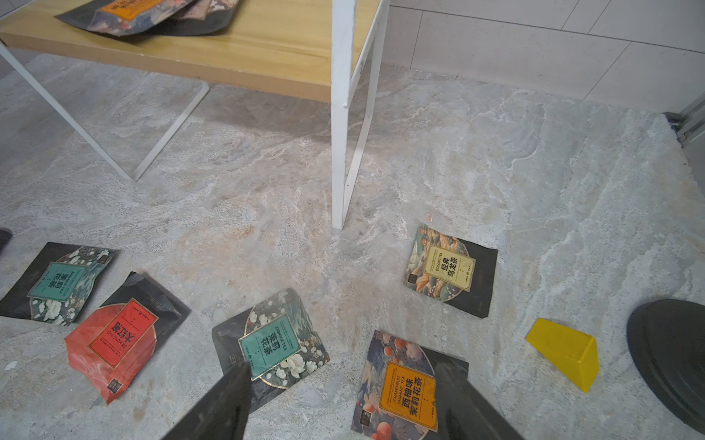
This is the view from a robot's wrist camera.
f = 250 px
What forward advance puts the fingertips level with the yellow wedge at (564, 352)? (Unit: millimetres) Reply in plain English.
Only counting the approach direction, the yellow wedge at (564, 352) is forward of the fingertip plane by 91mm.
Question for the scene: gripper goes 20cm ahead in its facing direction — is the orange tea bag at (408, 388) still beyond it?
No
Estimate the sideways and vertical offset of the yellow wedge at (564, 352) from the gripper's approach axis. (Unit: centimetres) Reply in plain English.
To line the gripper up with the yellow wedge at (564, 352) in its own frame, it should move 19.7cm right and 9.8cm down.
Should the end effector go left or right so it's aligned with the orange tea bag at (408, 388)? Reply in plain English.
To center on the orange tea bag at (408, 388), the arm must translate right.
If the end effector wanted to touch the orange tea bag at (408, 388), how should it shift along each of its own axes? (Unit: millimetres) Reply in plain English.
In the end effector's frame, the offset from the fingertips to the orange tea bag at (408, 388) is 59mm right, 126mm down and 78mm forward.
